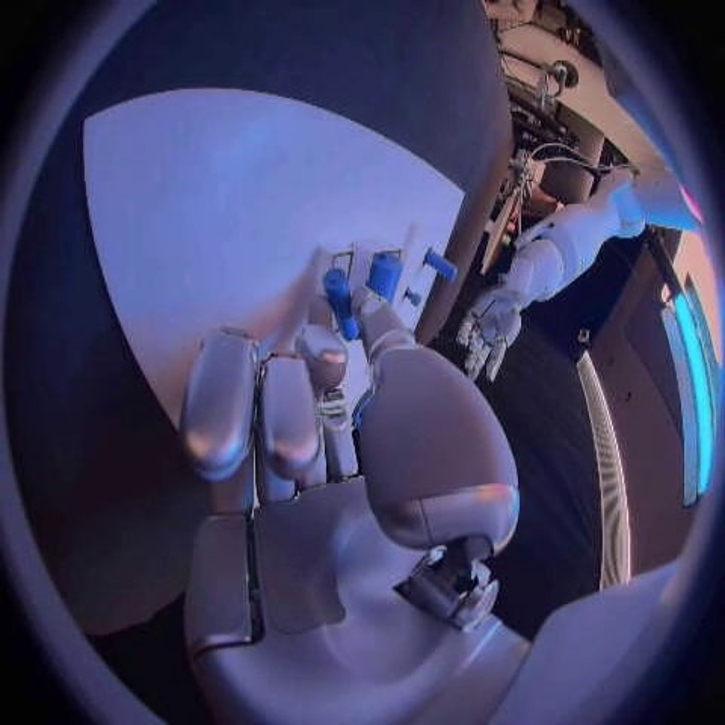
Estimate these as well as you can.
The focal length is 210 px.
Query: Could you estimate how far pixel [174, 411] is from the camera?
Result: about 8.9 centimetres
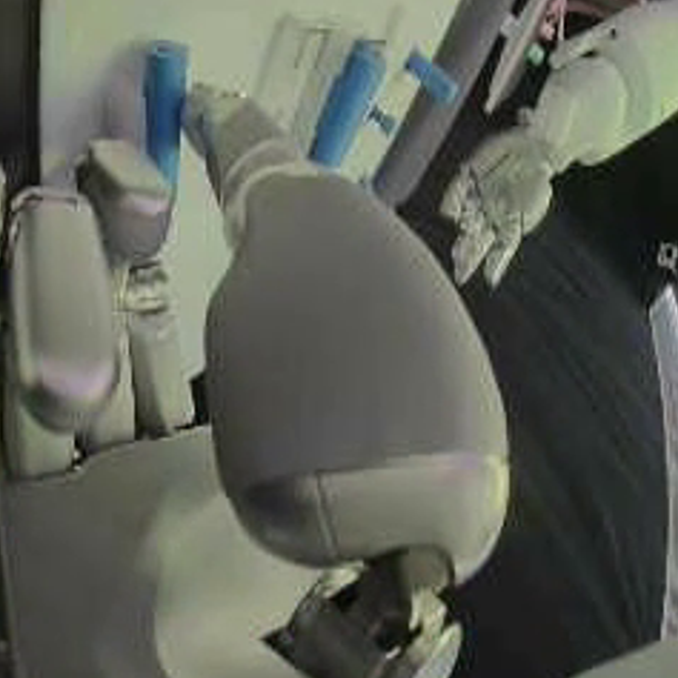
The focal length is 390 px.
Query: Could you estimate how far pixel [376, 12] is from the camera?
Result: about 20.6 centimetres
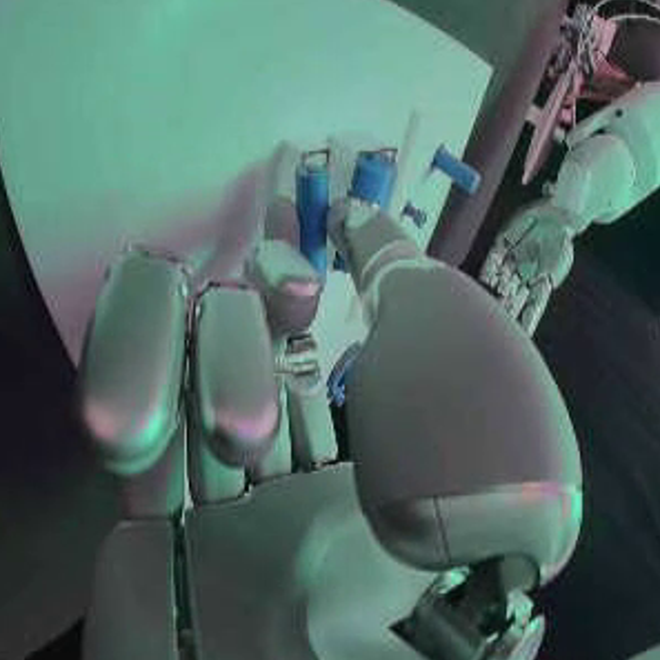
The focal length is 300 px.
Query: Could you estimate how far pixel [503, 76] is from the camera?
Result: about 28.4 centimetres
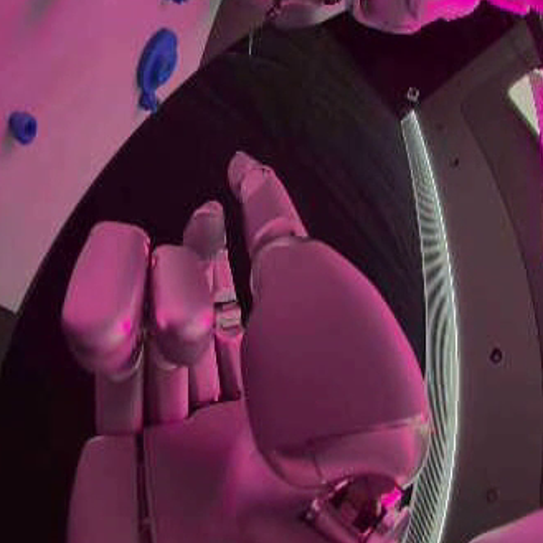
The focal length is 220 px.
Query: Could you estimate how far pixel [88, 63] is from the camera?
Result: about 9.7 centimetres
